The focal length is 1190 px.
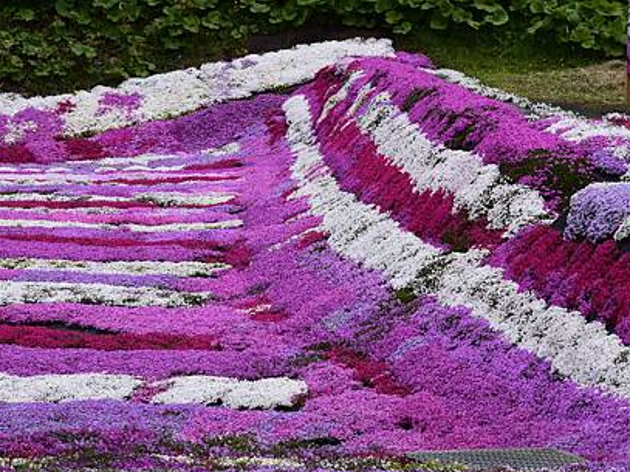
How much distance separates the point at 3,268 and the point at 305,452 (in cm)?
1149

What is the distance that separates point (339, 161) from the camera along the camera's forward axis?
26.1m

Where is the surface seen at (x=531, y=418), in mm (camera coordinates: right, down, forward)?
(2196, 1851, 12021)

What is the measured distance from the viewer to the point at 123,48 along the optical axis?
4016 centimetres

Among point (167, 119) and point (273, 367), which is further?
point (167, 119)

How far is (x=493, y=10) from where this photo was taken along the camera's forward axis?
1563 inches

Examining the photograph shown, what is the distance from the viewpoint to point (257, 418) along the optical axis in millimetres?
12622

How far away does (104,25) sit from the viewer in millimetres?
40567

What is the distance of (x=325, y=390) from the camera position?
1398 cm

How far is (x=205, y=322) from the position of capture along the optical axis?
1752 centimetres

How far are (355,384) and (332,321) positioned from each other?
9.59 feet

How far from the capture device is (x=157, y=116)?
36375 millimetres

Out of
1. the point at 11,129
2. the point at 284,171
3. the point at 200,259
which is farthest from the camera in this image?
the point at 11,129

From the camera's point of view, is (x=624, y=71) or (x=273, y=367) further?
(x=624, y=71)

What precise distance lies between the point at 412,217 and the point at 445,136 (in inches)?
104

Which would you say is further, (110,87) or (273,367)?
(110,87)

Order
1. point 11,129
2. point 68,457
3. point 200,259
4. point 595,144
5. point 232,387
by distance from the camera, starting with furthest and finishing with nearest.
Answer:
point 11,129
point 200,259
point 595,144
point 232,387
point 68,457

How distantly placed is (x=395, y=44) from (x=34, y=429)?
100 ft

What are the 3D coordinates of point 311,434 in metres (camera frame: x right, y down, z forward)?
(-0.03, 1.99, 11.99)

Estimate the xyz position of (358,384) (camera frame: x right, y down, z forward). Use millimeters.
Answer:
(512, 1754, 14063)

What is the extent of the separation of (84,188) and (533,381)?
1831cm

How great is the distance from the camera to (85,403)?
1316cm

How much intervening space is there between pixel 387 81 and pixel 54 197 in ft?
27.3
